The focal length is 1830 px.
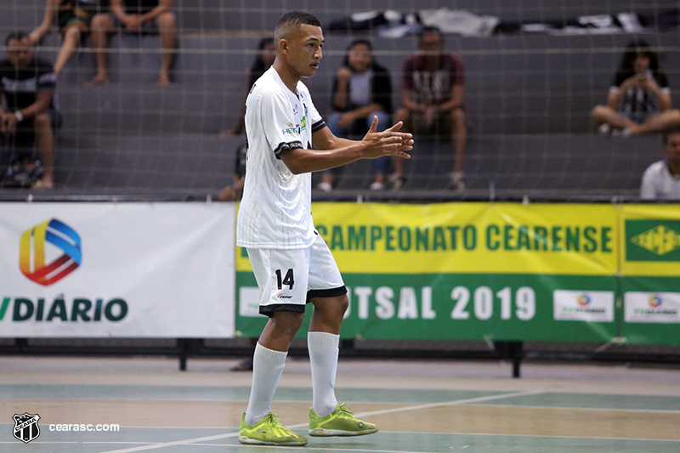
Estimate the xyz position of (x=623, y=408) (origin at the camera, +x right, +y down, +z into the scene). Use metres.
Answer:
(1.93, 1.24, 12.47)

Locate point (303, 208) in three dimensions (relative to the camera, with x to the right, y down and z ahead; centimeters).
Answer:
(-19, -9, 970)

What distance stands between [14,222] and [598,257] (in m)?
5.26

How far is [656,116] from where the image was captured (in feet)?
73.6

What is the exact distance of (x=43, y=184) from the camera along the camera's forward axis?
21.5 meters

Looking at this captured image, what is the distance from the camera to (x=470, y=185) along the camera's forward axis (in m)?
22.6

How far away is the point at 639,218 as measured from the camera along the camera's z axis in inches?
626

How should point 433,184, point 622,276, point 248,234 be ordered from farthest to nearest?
point 433,184 > point 622,276 > point 248,234

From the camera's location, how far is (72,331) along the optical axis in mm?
16500

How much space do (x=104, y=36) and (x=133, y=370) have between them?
9111mm

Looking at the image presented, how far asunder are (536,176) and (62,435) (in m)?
13.9

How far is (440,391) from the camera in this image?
14.3 meters

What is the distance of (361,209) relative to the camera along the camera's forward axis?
648 inches

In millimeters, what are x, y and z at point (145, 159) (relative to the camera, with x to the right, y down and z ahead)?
(-2569, -888, 24203)

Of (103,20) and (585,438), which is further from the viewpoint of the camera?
(103,20)

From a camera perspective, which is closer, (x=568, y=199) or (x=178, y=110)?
(x=568, y=199)

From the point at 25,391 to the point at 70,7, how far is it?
12112 mm

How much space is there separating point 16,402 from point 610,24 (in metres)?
15.3

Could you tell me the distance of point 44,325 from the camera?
54.1 feet

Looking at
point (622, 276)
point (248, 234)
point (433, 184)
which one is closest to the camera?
point (248, 234)

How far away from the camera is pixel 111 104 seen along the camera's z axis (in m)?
25.0

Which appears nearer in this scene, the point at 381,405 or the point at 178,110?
the point at 381,405

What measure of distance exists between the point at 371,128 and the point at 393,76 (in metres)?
15.7
